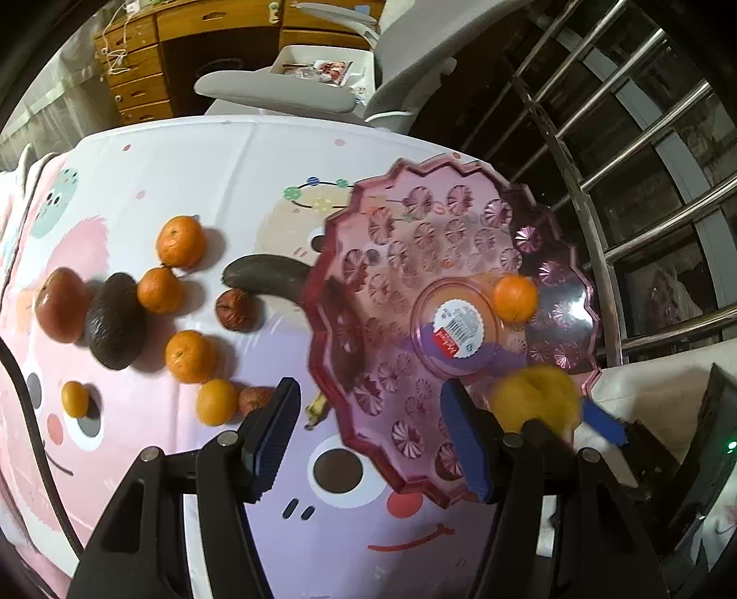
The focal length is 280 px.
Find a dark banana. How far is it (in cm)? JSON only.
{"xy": [265, 277], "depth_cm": 20.4}
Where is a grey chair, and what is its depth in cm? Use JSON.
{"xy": [277, 92], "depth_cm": 26.8}
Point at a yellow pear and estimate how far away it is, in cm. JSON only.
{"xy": [535, 401], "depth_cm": 15.7}
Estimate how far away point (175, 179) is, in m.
0.227
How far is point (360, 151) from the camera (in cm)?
28.4
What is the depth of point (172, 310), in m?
0.189
